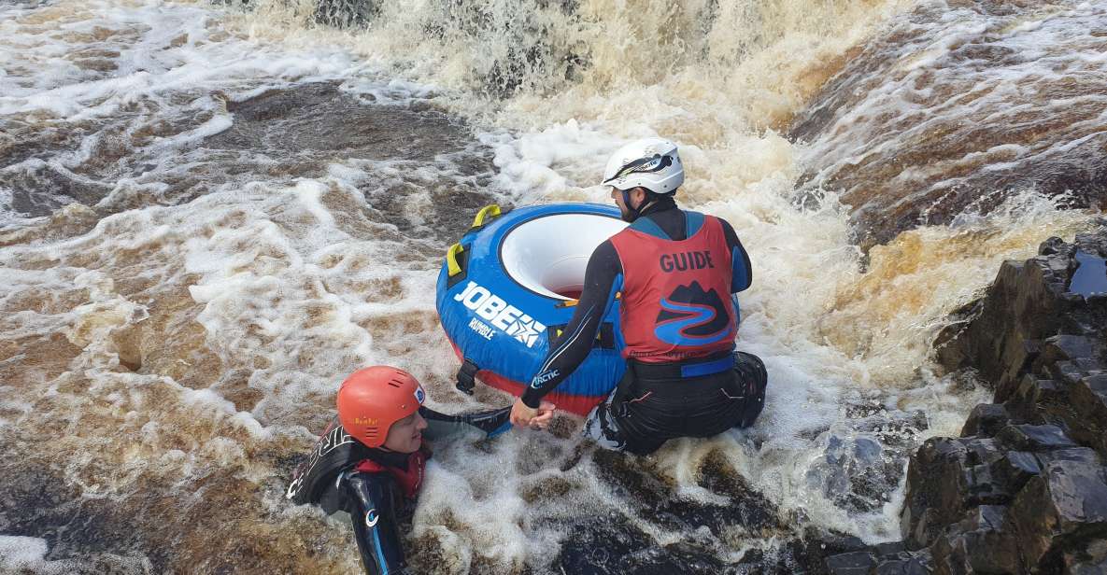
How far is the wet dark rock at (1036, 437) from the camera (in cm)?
260.1
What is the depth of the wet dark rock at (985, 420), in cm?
299.0
